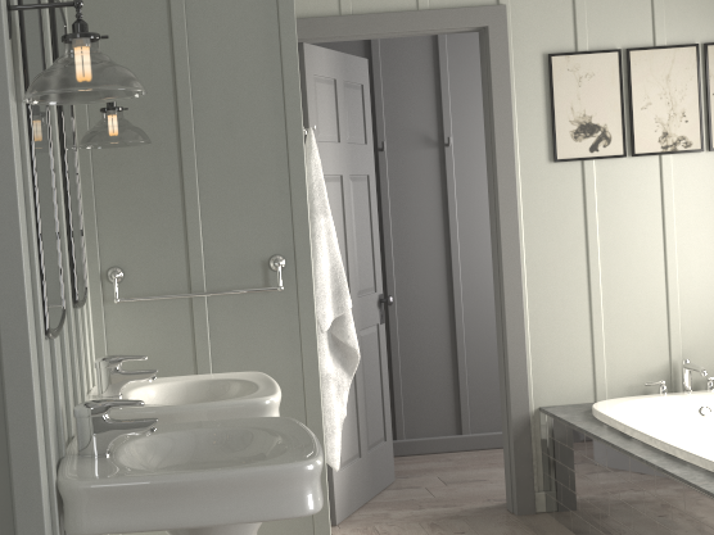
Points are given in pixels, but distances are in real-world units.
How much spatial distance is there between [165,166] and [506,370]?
78.1 inches

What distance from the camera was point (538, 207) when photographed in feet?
16.5

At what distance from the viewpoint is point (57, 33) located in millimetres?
2951

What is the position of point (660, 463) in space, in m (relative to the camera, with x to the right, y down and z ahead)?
(1.00, 0.66, 3.95)

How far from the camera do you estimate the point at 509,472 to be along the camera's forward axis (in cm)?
508

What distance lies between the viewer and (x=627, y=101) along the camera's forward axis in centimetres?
508

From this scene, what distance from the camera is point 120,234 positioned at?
147 inches

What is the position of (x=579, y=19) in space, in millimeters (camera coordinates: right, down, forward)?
(936, -1054, 5017)

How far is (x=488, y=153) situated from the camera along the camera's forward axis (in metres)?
5.04

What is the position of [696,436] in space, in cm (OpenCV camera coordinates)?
(138, 70, 489)

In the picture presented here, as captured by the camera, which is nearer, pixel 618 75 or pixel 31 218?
pixel 31 218

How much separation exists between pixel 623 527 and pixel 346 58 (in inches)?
95.4

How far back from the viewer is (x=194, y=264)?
3760mm

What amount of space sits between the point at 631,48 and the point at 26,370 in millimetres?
3733

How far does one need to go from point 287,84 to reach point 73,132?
0.79m

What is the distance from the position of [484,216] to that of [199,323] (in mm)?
2886

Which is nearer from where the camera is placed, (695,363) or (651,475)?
(651,475)

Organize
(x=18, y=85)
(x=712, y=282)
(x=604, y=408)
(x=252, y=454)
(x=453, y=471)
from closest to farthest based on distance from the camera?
(x=18, y=85) < (x=252, y=454) < (x=604, y=408) < (x=712, y=282) < (x=453, y=471)

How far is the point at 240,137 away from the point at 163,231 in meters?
0.41

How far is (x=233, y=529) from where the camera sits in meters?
2.37

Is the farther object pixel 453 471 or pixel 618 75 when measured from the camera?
pixel 453 471

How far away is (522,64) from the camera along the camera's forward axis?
4991 mm

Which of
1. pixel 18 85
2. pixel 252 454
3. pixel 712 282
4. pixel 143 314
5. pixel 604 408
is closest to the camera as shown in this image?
pixel 18 85
